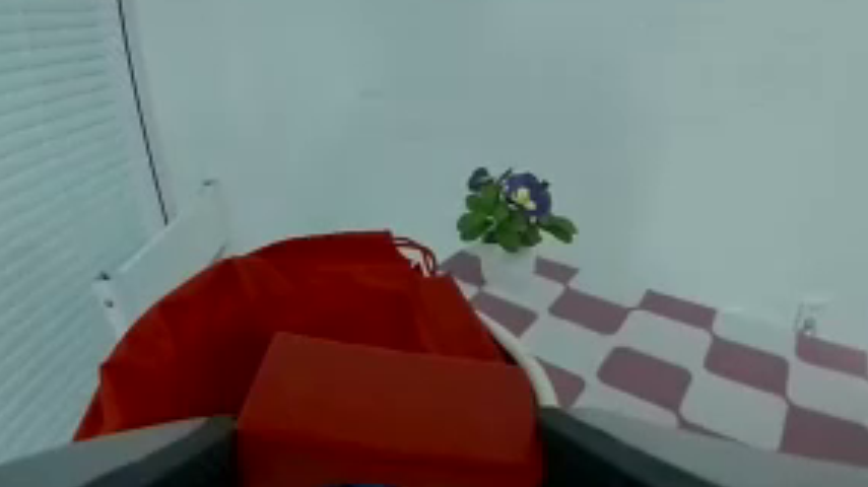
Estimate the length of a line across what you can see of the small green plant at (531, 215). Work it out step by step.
True size ≈ 12.7 cm
Opposite edges: (466, 200), (573, 225)
Size in pixels = √((573 − 466)² + (225 − 200)²) = 110 px
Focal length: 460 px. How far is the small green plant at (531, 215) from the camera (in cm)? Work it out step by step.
Depth = focal length × true size / size in pixels = 460 × 12.7 / 110 = 53.1 cm
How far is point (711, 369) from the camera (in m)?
0.384
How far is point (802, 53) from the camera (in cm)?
63.8
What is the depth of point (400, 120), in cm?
87.2
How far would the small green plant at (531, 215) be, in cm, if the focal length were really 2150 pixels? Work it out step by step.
Depth = focal length × true size / size in pixels = 2150 × 12.7 / 110 = 248.2 cm
